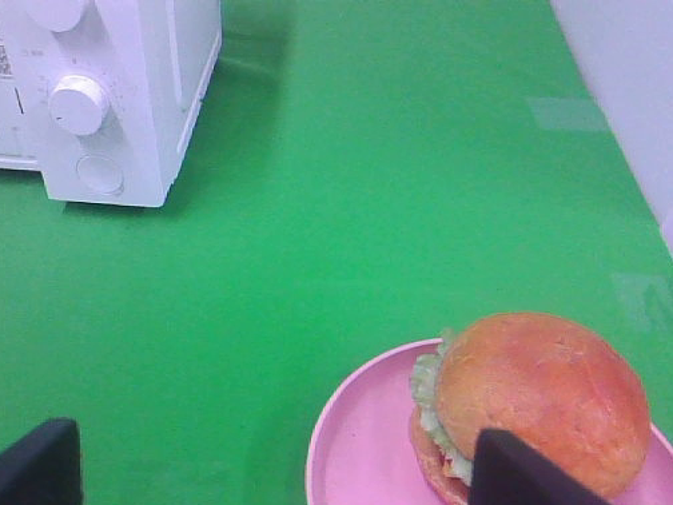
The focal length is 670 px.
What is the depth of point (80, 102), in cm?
44.3
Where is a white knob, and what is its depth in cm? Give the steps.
Location: (79, 106)
Edge pixels: (65, 130), (91, 79)
Size in the image = sqrt((91 - 65)^2 + (130 - 79)^2) = 57 px
True size: about 4.0 cm
Distance = focal length * true size / size in the image = 670 * 4.0 / 57 = 47.0 cm
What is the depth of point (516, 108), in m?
0.66
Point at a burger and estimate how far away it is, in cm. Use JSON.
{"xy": [533, 374], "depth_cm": 32.4}
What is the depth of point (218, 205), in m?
0.56
